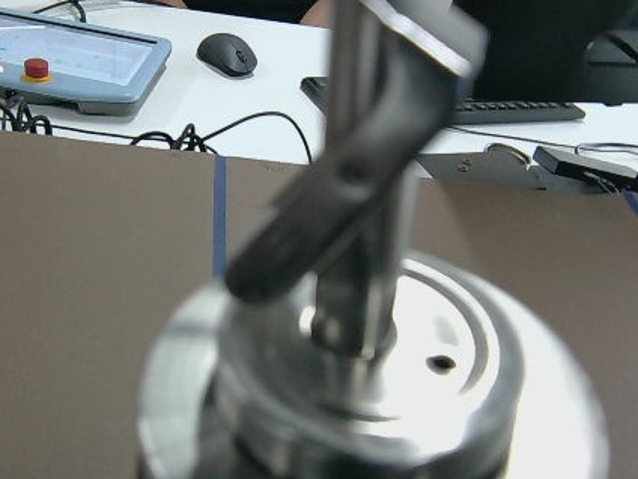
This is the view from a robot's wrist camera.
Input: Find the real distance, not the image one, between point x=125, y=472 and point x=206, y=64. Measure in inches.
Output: 31.2
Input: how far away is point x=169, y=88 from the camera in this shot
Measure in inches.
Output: 37.2
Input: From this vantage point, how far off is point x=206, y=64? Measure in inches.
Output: 40.8
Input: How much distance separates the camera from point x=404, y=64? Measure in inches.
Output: 5.0
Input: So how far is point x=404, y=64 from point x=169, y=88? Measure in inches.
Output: 34.0
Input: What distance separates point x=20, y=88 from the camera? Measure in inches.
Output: 31.6
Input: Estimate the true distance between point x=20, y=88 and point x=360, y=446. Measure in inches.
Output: 30.7
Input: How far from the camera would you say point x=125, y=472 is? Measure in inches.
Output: 13.7
